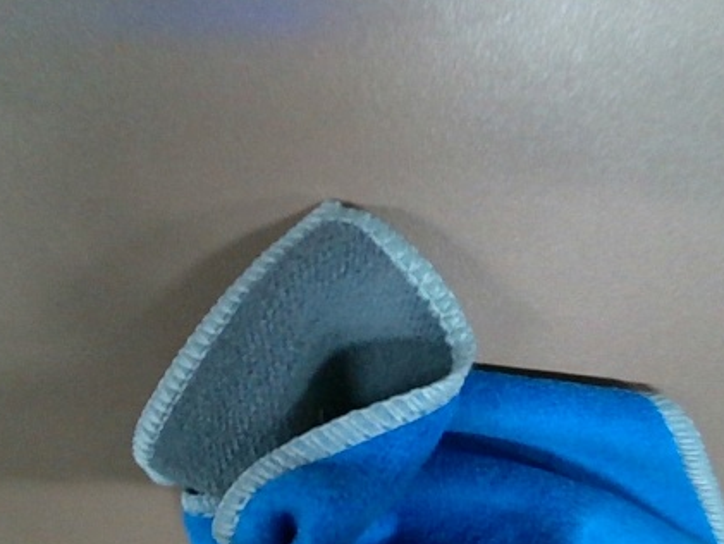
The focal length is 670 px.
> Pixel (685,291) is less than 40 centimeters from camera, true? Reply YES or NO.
YES
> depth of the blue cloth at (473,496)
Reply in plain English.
Close to 15 centimeters.
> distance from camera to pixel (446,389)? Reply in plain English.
13 centimeters from the camera.
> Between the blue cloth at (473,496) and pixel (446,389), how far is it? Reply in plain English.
About 4 centimeters.
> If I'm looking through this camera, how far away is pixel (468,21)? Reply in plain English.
Roughly 14 centimeters from the viewpoint.
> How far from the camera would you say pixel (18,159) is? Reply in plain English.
Depth: 14 centimeters.
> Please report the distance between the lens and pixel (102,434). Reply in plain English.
About 17 centimeters from the camera.
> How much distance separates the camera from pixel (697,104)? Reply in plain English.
Estimated at 14 centimeters.
